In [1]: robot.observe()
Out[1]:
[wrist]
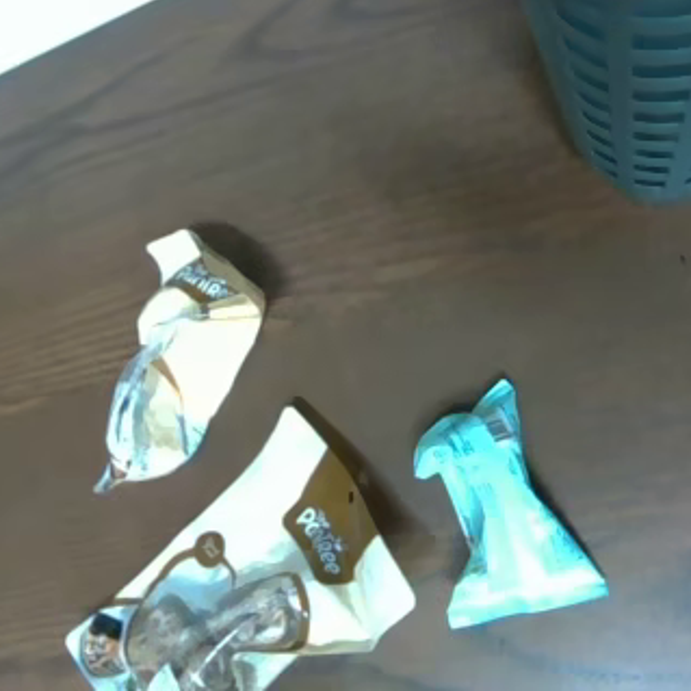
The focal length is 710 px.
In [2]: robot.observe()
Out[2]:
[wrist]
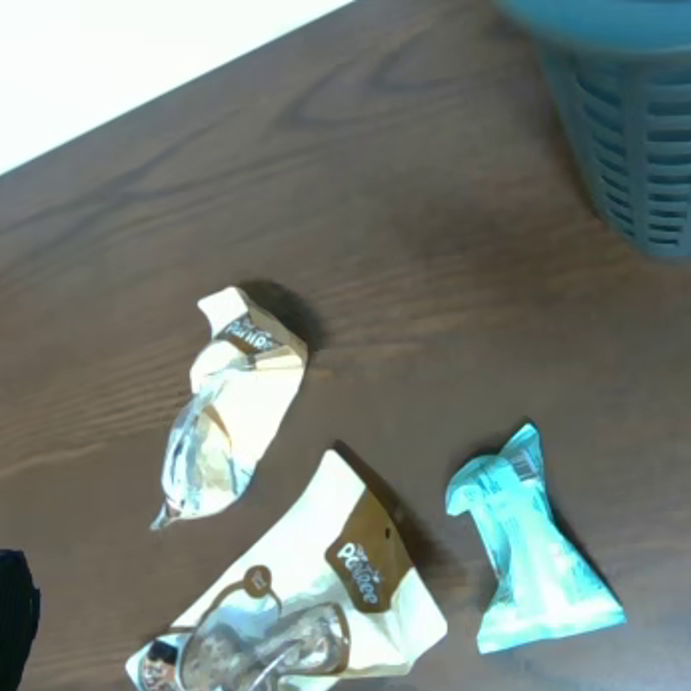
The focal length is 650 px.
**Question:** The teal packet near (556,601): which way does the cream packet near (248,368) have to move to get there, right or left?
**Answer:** Right

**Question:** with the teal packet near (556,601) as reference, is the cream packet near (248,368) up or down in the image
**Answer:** Up

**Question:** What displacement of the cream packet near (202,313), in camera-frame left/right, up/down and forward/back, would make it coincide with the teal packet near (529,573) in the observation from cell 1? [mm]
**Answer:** Right 189 millimeters, then down 137 millimeters, then back 107 millimeters

